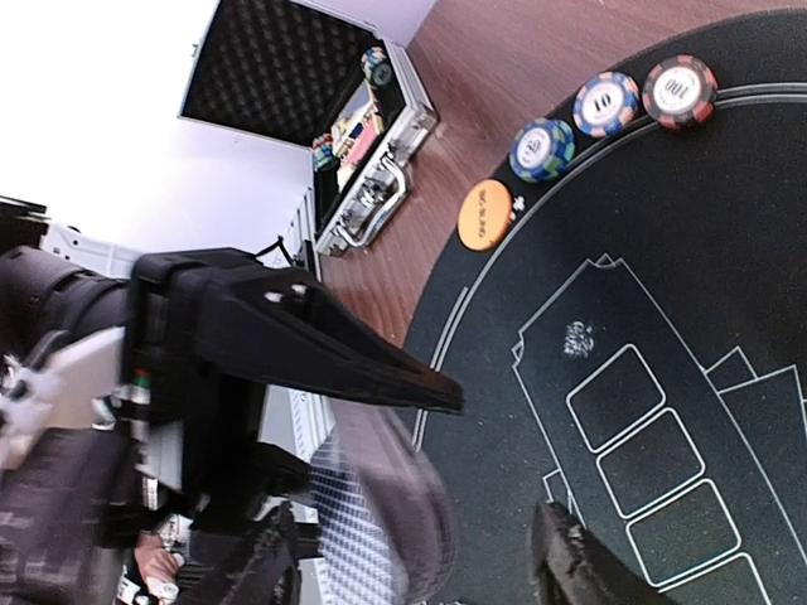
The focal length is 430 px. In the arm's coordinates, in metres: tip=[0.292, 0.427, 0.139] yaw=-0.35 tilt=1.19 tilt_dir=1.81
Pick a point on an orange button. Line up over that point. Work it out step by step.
Orange button: at (483, 223)
Going straight down, the gripper lands at: (416, 528)
Gap right in the image ≈ -0.070 m (measured parallel to the ground, though from here the point appears right of the landing spot)
Gap up in the image ≈ 0.177 m
Image right, in the arm's axes = (cos(yaw), sin(yaw)) = (cos(-0.35), sin(-0.35)) = (0.939, -0.343)
Image up, in the arm's axes = (-sin(yaw), cos(yaw)) = (0.343, 0.939)
Move = gap right × image right + gap up × image up = -0.070 × (0.939, -0.343) + 0.177 × (0.343, 0.939) = (-0.005, 0.190) m
Goal = tip + move = (0.292, 0.427) + (-0.005, 0.190) = (0.287, 0.617) m
Distance to move = √((-0.005)² + 0.190²) = 0.190 m
Lined up before moving (within 0.02 m)? 0.190 ≥ 0.02, so no
